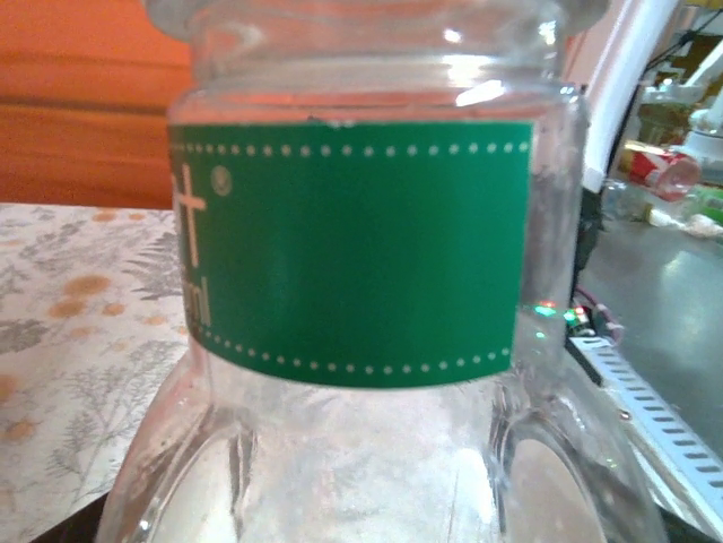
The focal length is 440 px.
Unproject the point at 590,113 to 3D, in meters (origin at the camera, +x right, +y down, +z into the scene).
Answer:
(0.172, -0.118, 0.331)

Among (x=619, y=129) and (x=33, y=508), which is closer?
(x=33, y=508)

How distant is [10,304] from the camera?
0.393 m

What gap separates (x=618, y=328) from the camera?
0.444 meters

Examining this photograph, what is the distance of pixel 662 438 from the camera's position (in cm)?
32.1

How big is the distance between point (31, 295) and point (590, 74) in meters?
0.516

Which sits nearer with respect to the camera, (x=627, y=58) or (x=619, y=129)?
(x=627, y=58)

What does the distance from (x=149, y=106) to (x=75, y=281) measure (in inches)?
11.11

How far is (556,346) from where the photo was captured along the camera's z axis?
40.9cm

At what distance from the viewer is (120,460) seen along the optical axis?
0.881 ft

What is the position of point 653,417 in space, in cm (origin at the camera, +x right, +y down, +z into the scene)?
(22.6, 11.4, 33.9)

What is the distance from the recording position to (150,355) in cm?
35.3

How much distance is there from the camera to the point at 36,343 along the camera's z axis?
1.155 ft

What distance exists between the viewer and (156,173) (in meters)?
0.635

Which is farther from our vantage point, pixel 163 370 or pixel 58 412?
pixel 163 370

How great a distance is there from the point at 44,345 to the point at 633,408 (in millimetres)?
472

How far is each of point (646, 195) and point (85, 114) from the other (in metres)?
0.845
